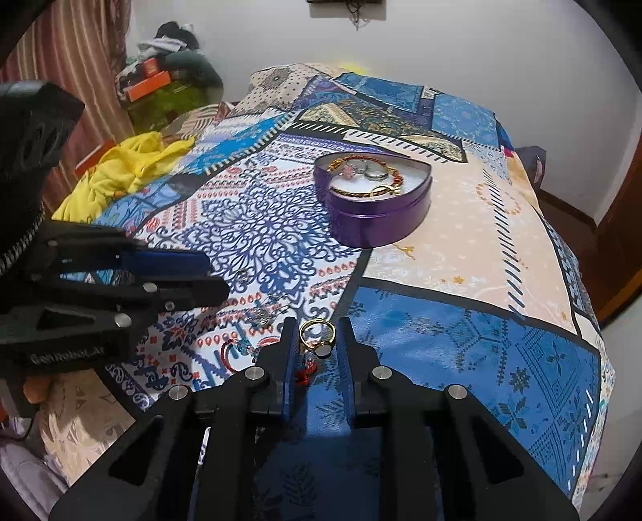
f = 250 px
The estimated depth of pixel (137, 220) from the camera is 17 cm.
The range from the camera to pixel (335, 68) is 61 cm.
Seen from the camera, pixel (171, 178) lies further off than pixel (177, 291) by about 10 cm.
